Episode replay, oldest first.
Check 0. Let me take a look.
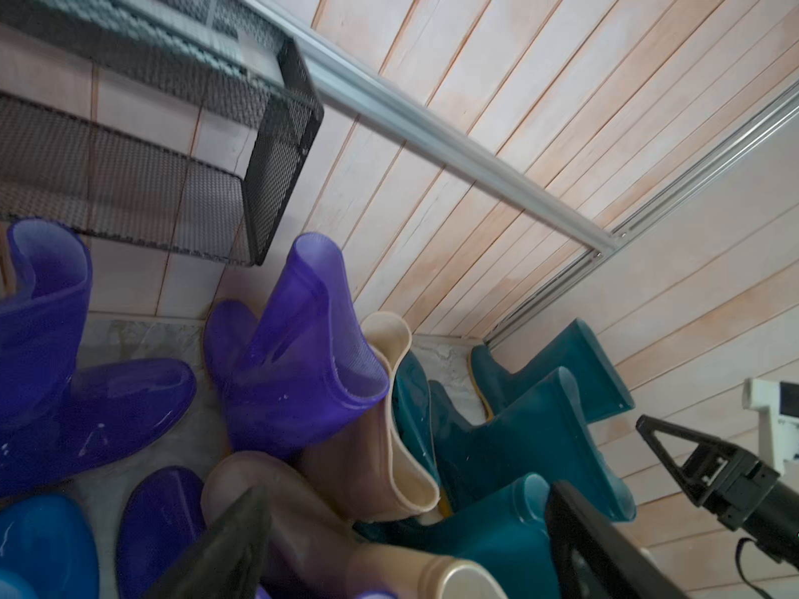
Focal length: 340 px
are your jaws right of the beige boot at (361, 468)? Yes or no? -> Yes
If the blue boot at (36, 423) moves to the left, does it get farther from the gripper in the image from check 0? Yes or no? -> Yes
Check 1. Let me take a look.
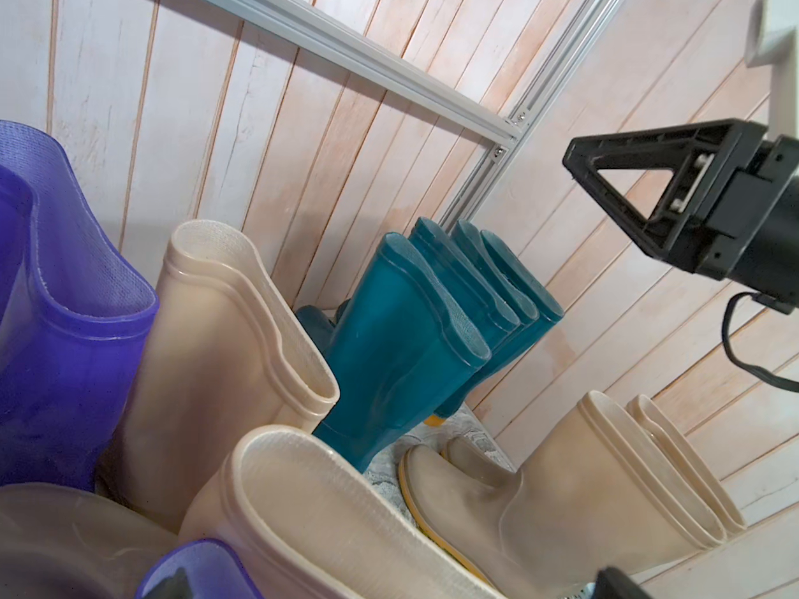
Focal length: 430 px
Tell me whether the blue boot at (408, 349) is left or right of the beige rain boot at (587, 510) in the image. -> Left
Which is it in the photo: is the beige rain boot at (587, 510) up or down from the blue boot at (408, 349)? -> Down
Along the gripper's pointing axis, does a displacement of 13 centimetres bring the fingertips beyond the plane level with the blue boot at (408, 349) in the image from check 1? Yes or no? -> No
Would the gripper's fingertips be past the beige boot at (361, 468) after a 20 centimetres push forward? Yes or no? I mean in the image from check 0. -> Yes
